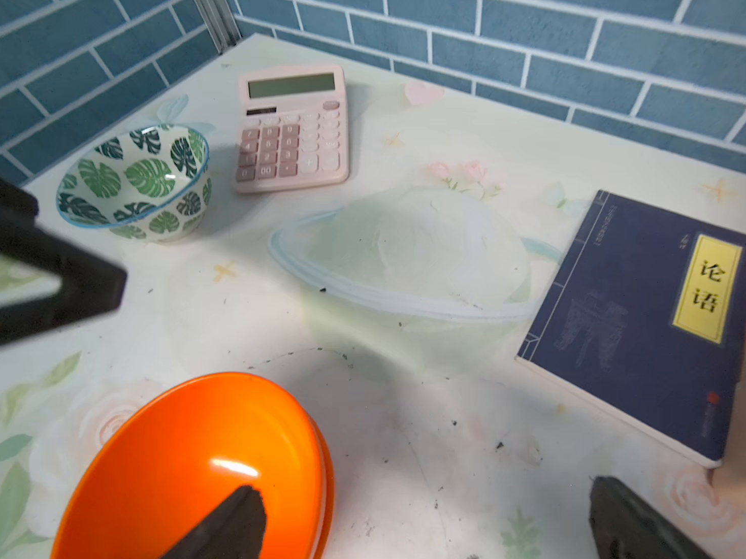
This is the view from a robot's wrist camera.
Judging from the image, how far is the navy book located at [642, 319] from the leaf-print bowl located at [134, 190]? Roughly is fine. 47 centimeters
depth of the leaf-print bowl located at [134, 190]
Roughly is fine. 33 centimeters
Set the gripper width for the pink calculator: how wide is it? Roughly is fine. 12 centimeters
